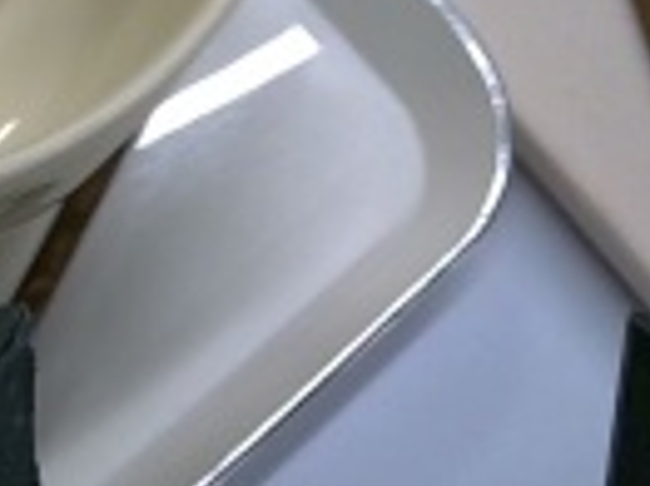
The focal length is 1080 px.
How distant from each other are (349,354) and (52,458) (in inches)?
1.91

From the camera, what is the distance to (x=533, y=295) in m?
0.20

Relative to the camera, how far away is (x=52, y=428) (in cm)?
16.0

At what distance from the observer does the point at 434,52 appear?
200 millimetres

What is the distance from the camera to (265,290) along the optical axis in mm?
181

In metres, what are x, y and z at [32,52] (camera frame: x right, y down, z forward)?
(-0.047, -0.030, 0.172)

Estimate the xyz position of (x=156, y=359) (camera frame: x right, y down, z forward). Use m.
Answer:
(-0.027, 0.019, 0.170)

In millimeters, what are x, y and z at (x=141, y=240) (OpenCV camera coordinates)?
(-30, 0, 176)

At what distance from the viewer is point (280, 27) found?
7.94 inches

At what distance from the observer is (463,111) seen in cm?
19.8

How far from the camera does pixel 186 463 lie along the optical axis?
0.528ft

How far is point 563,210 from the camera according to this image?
0.21 metres

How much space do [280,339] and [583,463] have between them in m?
0.06

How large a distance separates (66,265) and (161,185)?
0.02 m

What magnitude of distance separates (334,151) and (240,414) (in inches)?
2.10

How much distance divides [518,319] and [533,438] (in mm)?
22

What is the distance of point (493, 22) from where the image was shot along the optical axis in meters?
0.22

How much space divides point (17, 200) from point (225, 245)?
71 mm
